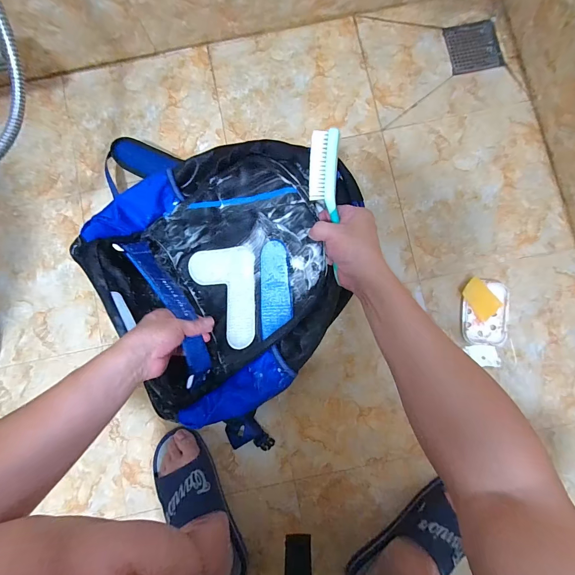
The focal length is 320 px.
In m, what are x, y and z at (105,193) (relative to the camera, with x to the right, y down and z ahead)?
(-0.351, -0.181, 0.617)

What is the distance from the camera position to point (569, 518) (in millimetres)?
230

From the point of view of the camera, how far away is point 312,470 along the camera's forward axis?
1.840ft

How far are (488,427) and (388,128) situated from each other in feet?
1.776

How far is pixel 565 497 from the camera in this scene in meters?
0.243

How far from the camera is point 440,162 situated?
1.988 feet

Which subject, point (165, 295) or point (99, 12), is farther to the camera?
point (99, 12)

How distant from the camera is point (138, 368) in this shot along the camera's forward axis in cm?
37.0

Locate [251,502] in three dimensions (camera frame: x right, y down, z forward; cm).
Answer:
(-6.3, 37.8, 56.1)

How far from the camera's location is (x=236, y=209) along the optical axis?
495 mm

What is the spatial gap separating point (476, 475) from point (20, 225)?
0.801 metres

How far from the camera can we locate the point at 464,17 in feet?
2.057

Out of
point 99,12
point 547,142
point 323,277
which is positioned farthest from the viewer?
point 547,142

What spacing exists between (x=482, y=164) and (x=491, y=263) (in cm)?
18.9

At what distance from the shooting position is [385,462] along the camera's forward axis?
55.5cm

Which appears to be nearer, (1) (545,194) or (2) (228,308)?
(2) (228,308)

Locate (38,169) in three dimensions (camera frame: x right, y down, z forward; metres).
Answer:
(-0.481, -0.229, 0.618)

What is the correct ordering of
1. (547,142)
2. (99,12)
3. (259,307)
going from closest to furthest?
(259,307)
(99,12)
(547,142)

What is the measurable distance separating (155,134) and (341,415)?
0.635 meters

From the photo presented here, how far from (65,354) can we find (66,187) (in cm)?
31.9

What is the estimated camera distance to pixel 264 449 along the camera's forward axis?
0.559 meters

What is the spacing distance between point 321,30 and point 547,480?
2.530 ft

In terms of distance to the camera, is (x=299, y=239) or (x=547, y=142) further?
(x=547, y=142)
